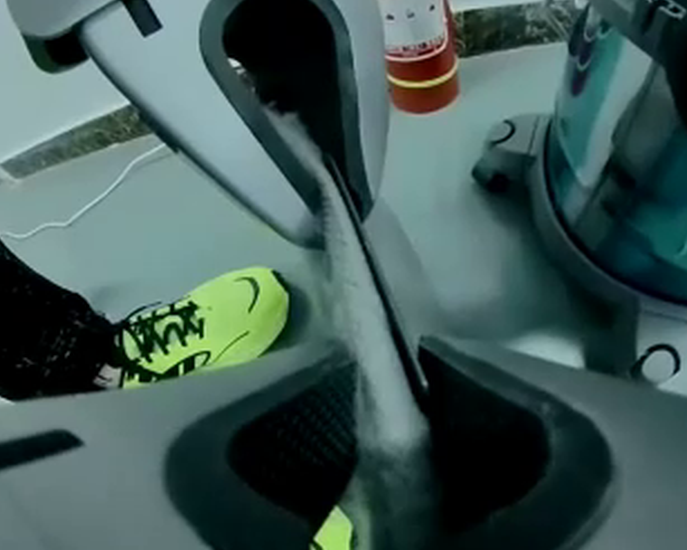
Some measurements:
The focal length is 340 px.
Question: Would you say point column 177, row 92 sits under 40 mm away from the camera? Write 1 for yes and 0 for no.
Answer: 0

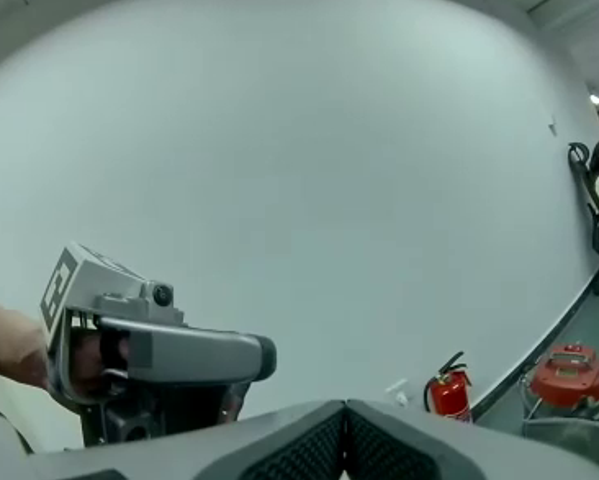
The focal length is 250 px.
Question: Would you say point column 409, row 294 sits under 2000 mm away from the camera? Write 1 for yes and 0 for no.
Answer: 1

